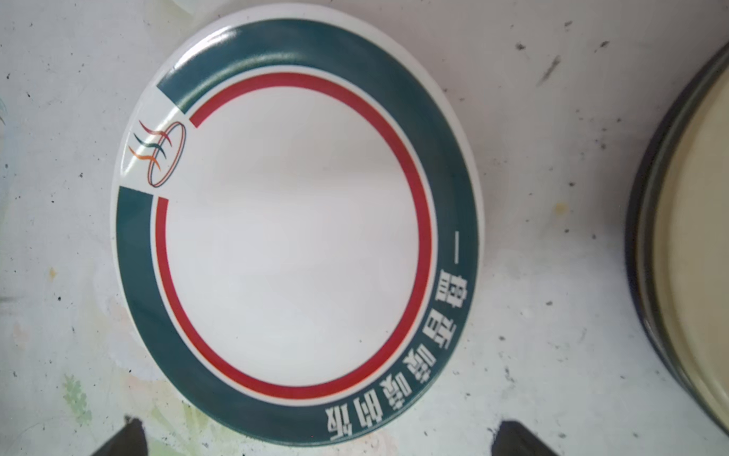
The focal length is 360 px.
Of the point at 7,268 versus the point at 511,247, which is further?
the point at 7,268

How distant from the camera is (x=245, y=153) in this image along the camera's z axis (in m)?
0.165

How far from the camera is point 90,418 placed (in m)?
0.218

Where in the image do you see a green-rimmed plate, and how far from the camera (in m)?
[295,242], 0.159 m

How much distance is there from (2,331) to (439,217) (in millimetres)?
322

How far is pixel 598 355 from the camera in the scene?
0.153m

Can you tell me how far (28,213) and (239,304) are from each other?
181mm

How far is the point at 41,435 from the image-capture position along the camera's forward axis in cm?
23.1

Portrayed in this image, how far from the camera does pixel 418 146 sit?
0.469ft

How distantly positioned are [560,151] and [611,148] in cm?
1.6

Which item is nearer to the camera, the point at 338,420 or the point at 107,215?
the point at 338,420

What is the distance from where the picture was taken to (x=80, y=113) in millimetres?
202

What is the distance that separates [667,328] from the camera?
0.114 metres

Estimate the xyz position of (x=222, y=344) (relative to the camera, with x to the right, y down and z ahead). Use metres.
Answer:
(-0.073, 0.056, 0.173)

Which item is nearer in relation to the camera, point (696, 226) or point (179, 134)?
point (696, 226)

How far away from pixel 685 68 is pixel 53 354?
0.364m

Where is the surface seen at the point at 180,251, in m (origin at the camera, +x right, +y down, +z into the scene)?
(-0.096, 0.012, 0.173)

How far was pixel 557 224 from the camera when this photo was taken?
153mm
